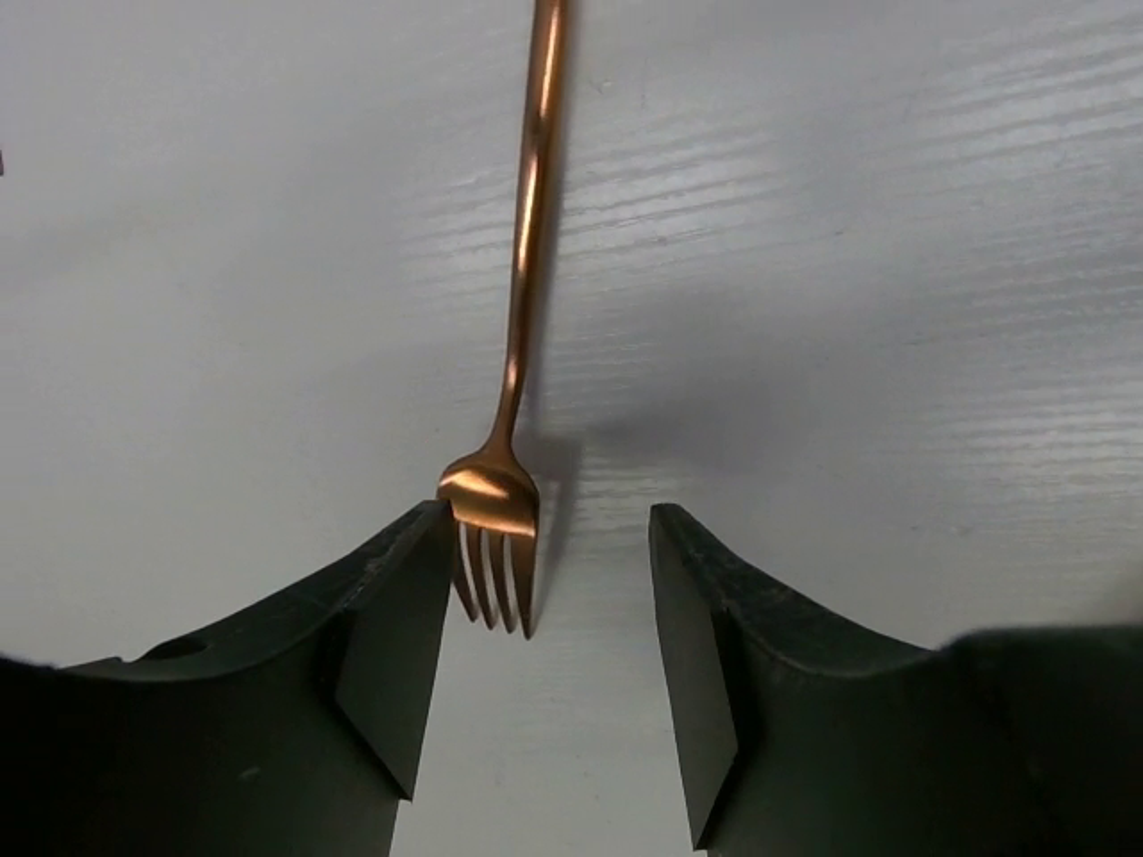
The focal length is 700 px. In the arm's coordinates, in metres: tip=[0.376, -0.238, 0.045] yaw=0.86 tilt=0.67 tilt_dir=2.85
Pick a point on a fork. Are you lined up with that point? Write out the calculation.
Fork: pixel (493, 495)
Spot straight below the gripper: (587, 473)
Error right in the image ≈ -0.019 m
Error up in the image ≈ -0.003 m
Image right, in the arm's axes = (cos(yaw), sin(yaw)) = (cos(0.86), sin(0.86)) = (0.652, 0.758)
Image up, in the arm's axes = (-sin(yaw), cos(yaw)) = (-0.758, 0.652)
Move = error right · image right + error up · image up = -0.019 · (0.652, 0.758) + (-0.003) · (-0.758, 0.652) = (-0.010, -0.016) m
Goal = tip + move = (0.376, -0.238) + (-0.010, -0.016) = (0.366, -0.254) m
Length of the move = √((-0.010)² + (-0.016)²) = 0.019 m
Lined up (within 0.02 m)? 0.019 < 0.02, so yes
